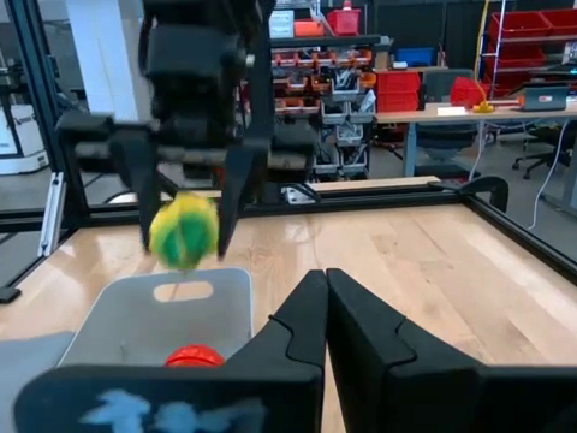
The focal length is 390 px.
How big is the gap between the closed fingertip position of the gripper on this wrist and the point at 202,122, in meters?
0.202

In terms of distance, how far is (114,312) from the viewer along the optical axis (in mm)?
365

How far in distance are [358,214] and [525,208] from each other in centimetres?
274.8

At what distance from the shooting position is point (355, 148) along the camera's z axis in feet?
7.486

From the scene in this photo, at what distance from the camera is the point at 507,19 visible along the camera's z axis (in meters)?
3.661

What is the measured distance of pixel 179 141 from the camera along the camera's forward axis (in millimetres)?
282

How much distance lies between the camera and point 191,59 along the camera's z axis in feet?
0.767

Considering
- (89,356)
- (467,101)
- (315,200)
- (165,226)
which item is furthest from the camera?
(467,101)

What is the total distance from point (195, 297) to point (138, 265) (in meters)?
0.204

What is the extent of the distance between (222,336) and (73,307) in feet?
0.653

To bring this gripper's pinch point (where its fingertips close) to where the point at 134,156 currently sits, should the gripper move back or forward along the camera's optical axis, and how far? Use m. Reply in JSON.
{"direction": "forward", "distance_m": 0.153}

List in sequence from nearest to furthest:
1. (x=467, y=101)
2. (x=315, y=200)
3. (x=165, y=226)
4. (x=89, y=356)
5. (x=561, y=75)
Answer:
(x=165, y=226)
(x=89, y=356)
(x=315, y=200)
(x=467, y=101)
(x=561, y=75)

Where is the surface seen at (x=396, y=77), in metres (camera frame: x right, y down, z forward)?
(0.638, -0.825, 2.308)

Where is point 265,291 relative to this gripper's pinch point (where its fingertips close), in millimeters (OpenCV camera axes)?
(-39, 73, 367)

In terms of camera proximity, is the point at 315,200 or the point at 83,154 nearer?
the point at 83,154

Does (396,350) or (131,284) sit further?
(131,284)

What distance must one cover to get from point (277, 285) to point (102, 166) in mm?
263

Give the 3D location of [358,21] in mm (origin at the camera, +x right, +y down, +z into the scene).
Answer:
(378, -1054, 2092)

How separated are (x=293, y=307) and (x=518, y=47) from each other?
4561 millimetres

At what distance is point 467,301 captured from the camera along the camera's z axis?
44.2 cm

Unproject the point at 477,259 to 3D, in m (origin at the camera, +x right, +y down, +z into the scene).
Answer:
(0.259, 0.058, 0.531)

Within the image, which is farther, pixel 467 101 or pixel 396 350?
pixel 467 101

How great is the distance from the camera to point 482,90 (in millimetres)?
2346

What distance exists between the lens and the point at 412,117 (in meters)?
2.230

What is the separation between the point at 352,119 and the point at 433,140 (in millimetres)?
893

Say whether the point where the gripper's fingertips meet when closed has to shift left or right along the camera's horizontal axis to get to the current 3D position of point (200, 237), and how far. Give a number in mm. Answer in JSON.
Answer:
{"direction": "left", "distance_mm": 64}

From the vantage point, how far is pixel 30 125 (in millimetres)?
3664
